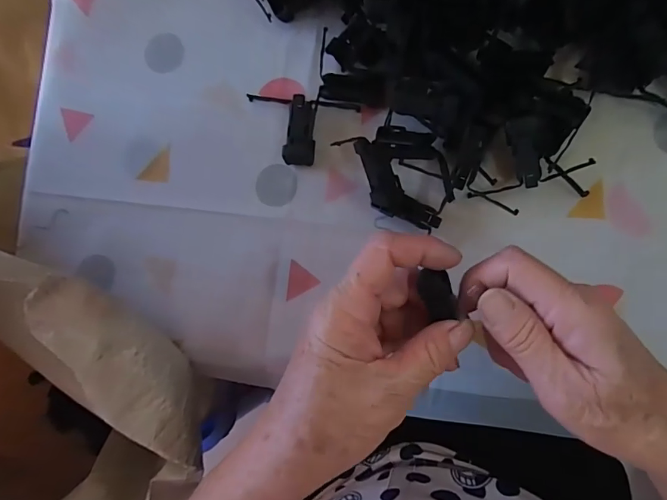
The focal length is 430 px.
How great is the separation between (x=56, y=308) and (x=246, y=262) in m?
0.111

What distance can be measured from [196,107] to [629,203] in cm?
32.7

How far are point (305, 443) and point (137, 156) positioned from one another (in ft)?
0.870

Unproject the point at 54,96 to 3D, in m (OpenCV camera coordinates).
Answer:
(-0.211, -0.119, 0.371)

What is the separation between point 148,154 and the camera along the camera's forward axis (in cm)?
35.6

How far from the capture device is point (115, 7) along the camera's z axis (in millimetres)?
369

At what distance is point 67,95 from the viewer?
1.213 ft

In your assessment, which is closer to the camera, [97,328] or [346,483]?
[97,328]

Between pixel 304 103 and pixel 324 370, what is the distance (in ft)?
0.672

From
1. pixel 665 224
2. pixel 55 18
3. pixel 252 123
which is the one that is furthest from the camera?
pixel 55 18

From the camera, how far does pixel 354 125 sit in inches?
12.70

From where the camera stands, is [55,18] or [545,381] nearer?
[545,381]

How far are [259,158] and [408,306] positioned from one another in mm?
169

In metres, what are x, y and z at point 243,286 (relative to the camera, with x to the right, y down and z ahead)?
(-0.063, 0.026, 0.326)

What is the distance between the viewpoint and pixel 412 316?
0.239 meters

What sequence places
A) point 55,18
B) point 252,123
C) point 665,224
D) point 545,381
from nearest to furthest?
point 545,381 < point 665,224 < point 252,123 < point 55,18

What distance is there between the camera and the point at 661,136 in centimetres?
27.1

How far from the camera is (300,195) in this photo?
1.080ft

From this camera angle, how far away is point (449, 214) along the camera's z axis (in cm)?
29.6

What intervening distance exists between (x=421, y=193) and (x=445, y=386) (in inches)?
5.44

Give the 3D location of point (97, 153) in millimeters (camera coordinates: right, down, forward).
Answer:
(-177, -74, 363)

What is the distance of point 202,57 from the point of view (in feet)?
1.161

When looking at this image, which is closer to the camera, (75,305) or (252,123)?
(75,305)
